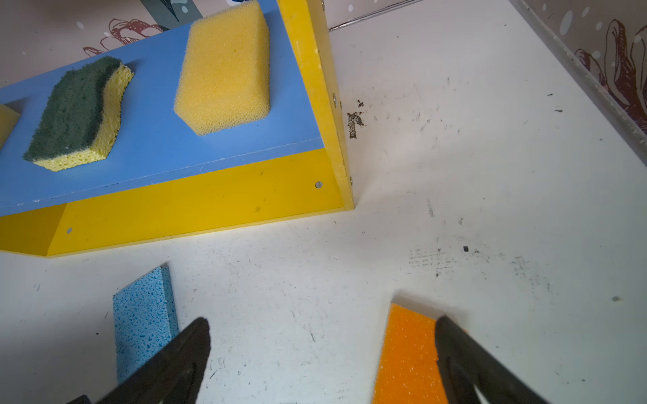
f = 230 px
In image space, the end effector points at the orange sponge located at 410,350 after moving down.
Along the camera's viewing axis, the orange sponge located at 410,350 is 21cm out.
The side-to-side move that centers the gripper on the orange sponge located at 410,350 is 8cm to the right.
